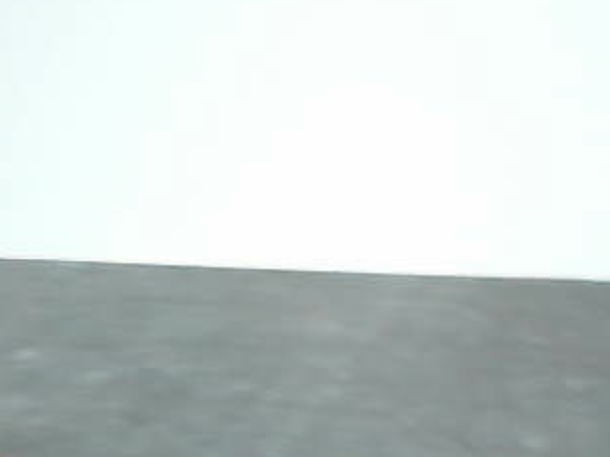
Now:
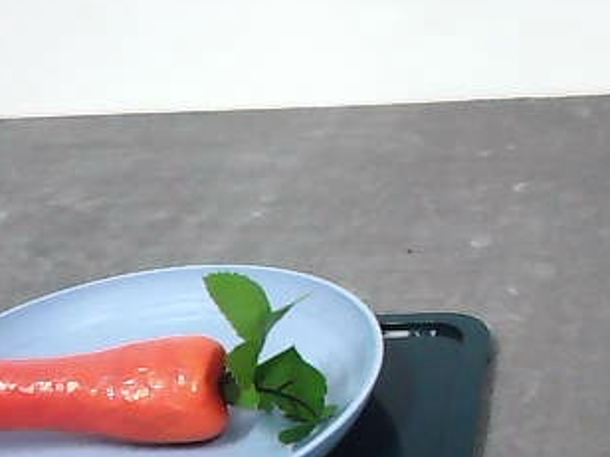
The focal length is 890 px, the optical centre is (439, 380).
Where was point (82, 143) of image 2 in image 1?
[172, 298]
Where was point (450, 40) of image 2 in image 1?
[514, 226]
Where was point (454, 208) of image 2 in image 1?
[511, 402]
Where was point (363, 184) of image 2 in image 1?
[428, 367]
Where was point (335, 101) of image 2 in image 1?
[404, 271]
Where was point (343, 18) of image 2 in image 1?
[418, 201]
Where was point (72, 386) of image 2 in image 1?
out of view
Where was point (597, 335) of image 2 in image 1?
out of view
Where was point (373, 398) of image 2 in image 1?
out of view
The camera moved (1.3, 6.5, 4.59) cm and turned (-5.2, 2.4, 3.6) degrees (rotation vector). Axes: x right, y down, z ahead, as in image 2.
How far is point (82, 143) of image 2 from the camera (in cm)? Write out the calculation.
Match in image 1: (172, 298)
Lens distortion: small
Without the rotation = (172, 298) rotated by (5.2, -2.4, -3.6) degrees = (120, 233)
Disparity in y = 233 - 143 = 90 px
Pixels from centre = 233 - 380 = -147 px
Depth = (focal length * move down - pixels from centre * move ahead) / disparity = (890 * 6.5 - (-147) * 4.59) / 90 = (5785 - (-674.73)) / 90 = 6459.73 / 90 = 71.8 cm
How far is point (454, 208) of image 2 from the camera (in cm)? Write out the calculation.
Match in image 1: (511, 402)
Lens distortion: small
Without the rotation = (511, 402) rotated by (5.2, -2.4, -3.6) degrees = (472, 318)
Disparity in y = 318 - 208 = 110 px
Pixels from centre = 318 - 380 = -62 px
Depth = (focal length * move down - pixels from centre * move ahead) / disparity = (890 * 6.5 - (-62) * 4.59) / 110 = (5785 - (-284.58)) / 110 = 6069.58 / 110 = 55.2 cm
